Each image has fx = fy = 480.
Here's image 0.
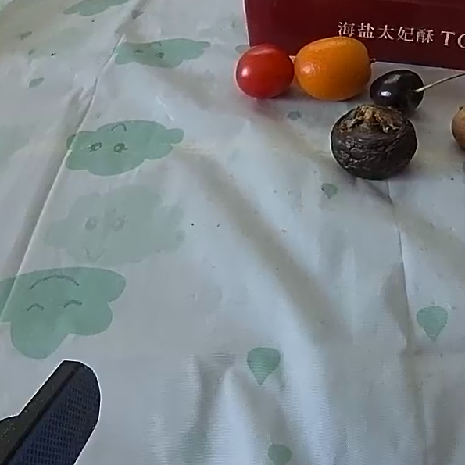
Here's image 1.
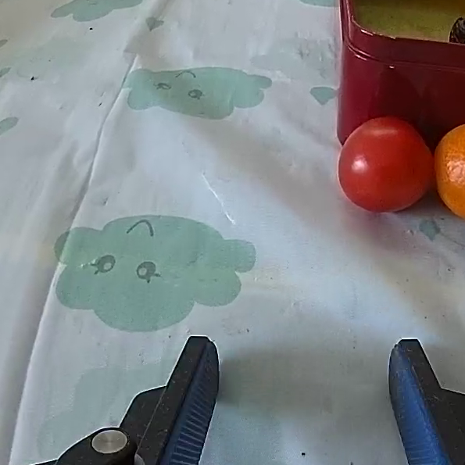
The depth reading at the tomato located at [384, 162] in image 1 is 14.9 cm.
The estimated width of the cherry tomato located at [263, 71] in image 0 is 3.1 cm.
